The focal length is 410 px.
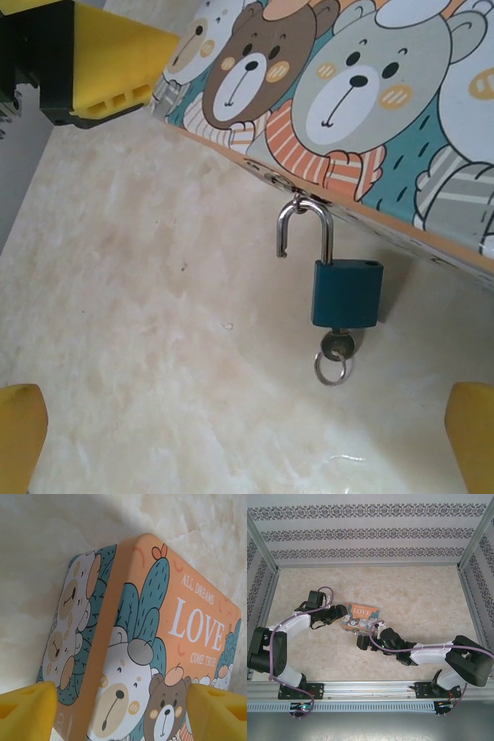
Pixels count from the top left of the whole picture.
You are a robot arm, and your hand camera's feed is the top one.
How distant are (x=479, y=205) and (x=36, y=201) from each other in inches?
20.02

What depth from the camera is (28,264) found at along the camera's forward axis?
0.439 m

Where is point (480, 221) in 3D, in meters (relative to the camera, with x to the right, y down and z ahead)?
(0.043, -0.005, 0.074)

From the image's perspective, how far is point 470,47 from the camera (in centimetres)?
8.6

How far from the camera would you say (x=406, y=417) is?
0.458 ft

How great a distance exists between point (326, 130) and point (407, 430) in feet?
0.344

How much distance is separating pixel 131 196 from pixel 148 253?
6.8 cm

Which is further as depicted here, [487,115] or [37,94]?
[37,94]

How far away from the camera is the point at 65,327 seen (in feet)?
1.095

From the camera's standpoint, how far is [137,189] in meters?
0.322

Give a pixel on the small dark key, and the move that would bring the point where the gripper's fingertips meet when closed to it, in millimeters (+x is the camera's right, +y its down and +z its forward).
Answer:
[337, 345], offset (35, 2, 65)

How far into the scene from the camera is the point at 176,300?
0.245m

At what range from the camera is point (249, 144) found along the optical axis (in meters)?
0.126

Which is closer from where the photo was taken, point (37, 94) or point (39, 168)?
point (39, 168)

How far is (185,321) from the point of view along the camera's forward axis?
0.767 feet

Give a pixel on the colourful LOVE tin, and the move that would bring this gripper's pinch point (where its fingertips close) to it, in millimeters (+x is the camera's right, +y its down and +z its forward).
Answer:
(399, 113), offset (35, -67, 0)

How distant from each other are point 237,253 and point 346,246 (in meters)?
0.066

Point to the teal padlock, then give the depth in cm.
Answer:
(348, 292), 14.7 cm

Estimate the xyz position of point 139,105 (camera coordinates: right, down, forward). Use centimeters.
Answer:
(-5.8, -7.7, 21.9)

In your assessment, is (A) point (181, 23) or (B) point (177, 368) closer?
(B) point (177, 368)
